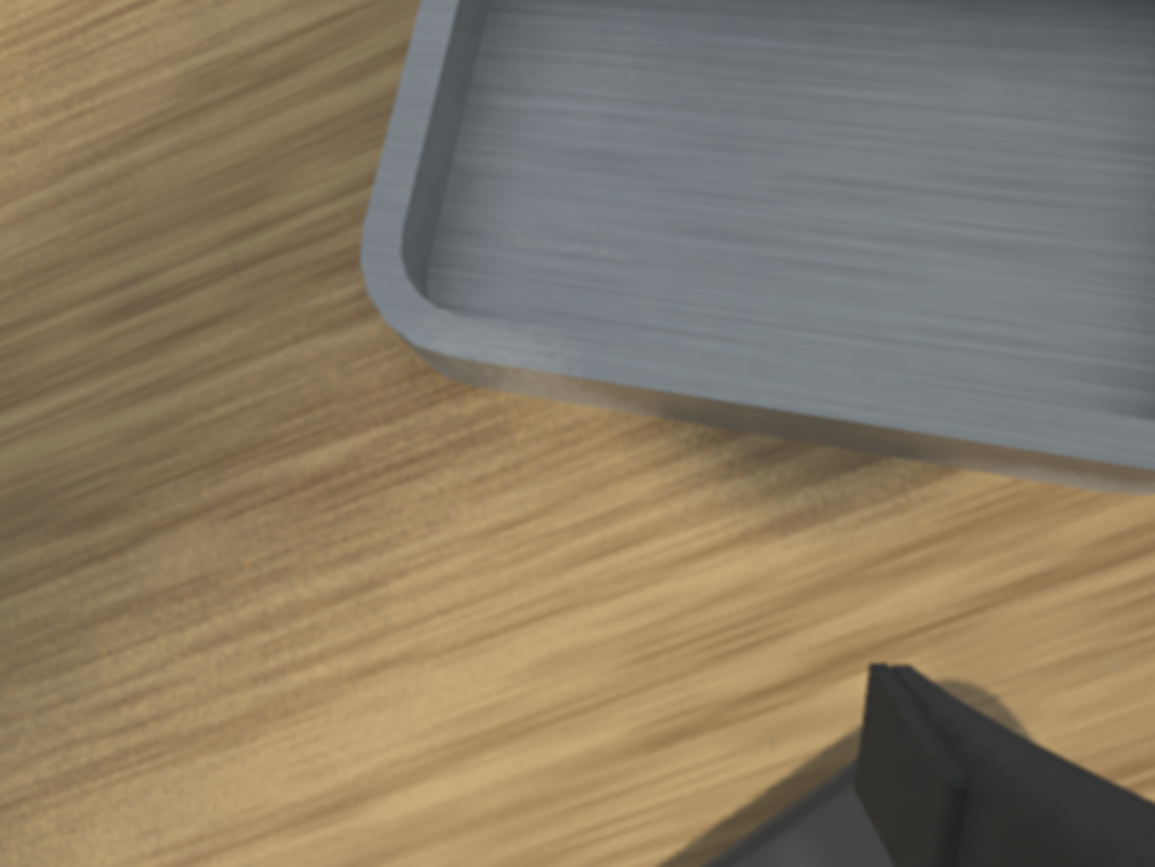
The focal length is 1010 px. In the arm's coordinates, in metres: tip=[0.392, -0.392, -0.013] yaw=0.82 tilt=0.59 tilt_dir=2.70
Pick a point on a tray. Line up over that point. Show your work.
Tray: pixel (879, 162)
Going straight down, the gripper lands at: (509, 693)
Gap right in the picture ≈ 0.069 m
Gap up in the picture ≈ 0.090 m
Picture right, in the arm's axes = (cos(yaw), sin(yaw)) = (cos(0.82), sin(0.82)) = (0.682, 0.731)
Picture up, in the arm's axes = (-sin(yaw), cos(yaw)) = (-0.731, 0.682)
Move = gap right × picture right + gap up × picture up = 0.069 × (0.682, 0.731) + 0.090 × (-0.731, 0.682) = (-0.019, 0.112) m
Goal = tip + move = (0.392, -0.392) + (-0.019, 0.112) = (0.373, -0.280) m
Distance to move = √((-0.019)² + 0.112²) = 0.114 m
Already lined up (within 0.02 m)? 0.114 ≥ 0.02, so no
